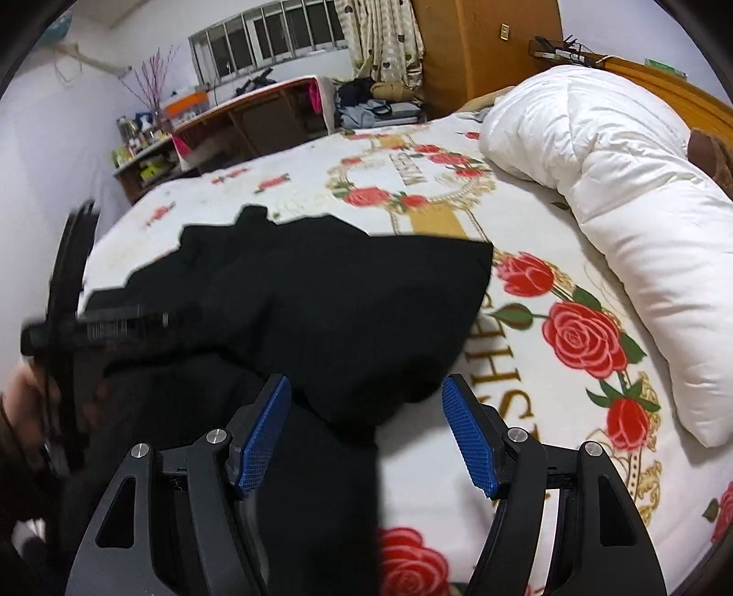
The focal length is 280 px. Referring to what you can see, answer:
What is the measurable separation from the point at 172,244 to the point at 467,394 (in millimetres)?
730

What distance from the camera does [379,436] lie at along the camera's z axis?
22.5 centimetres

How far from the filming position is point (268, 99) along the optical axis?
42.87 inches

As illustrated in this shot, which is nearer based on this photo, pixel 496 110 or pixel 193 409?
pixel 193 409

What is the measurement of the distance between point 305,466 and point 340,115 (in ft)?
5.25

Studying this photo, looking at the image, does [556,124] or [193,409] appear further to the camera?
[556,124]

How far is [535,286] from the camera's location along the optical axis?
314 mm

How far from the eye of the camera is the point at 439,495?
0.18 m

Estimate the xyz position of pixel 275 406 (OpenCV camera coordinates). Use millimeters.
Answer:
(-33, 37, 97)

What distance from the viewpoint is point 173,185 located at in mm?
988

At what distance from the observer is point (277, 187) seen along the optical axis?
671mm

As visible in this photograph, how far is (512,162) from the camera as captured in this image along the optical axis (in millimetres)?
462

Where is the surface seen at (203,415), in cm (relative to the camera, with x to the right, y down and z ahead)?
(-14.9, 9.9, 21.7)

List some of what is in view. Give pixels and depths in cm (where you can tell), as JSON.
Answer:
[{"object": "rolled white duvet", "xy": [618, 183]}, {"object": "wardrobe", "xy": [481, 41]}, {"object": "bedspread", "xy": [527, 229], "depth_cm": 39.6}, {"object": "wooden headboard", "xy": [686, 96]}]

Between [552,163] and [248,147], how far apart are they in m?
1.63

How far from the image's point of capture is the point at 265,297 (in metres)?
0.23

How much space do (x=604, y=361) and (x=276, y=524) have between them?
1.124 ft

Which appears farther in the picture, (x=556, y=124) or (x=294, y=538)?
(x=556, y=124)
